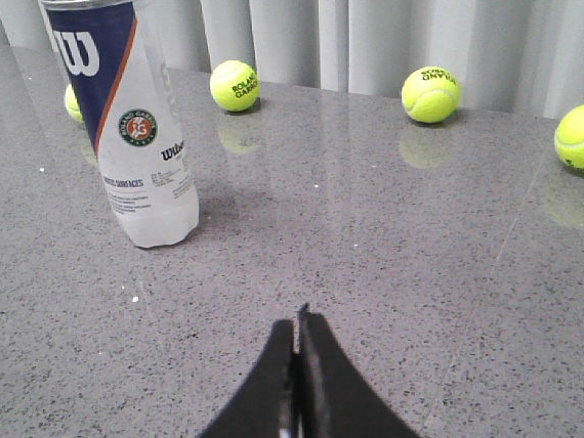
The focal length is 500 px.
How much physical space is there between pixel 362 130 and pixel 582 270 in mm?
316

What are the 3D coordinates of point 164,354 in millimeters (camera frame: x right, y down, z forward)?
(-87, 93, 347)

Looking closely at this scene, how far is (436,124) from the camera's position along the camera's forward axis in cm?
63.1

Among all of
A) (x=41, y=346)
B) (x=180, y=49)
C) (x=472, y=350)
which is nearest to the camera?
(x=472, y=350)

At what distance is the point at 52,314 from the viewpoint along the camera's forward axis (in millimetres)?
388

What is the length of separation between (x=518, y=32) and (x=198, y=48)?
1.703ft

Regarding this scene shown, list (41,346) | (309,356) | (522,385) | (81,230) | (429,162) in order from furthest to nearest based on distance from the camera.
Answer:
(429,162), (81,230), (41,346), (522,385), (309,356)

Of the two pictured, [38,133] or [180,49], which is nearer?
[38,133]

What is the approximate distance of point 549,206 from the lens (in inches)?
18.26

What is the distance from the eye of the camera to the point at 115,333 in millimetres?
367

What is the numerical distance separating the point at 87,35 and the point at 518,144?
455 millimetres

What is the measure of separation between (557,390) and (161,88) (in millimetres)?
331

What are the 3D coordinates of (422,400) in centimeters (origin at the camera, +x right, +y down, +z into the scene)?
(7.8, 10.8, 30.3)

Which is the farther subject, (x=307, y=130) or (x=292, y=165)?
(x=307, y=130)

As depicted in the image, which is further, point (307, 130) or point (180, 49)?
point (180, 49)

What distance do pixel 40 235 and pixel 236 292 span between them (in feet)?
0.713

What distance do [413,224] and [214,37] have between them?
0.536 meters

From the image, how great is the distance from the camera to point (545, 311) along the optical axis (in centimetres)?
35.6

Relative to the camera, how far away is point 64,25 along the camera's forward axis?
328 mm

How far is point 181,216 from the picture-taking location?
0.440m

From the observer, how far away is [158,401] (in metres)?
0.315

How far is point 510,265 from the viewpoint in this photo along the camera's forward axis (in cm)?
39.9

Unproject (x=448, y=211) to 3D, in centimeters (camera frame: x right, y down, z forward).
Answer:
(14.5, -0.7, 46.9)
